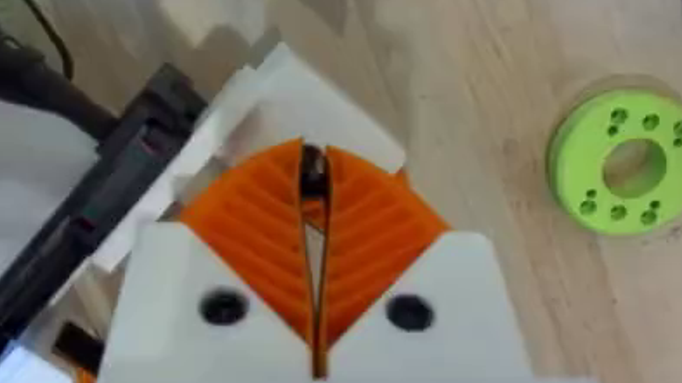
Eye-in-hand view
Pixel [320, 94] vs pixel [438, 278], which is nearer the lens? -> pixel [438, 278]
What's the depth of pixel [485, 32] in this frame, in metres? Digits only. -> 0.357
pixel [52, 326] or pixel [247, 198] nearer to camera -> pixel [247, 198]
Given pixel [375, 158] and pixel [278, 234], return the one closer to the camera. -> pixel [278, 234]
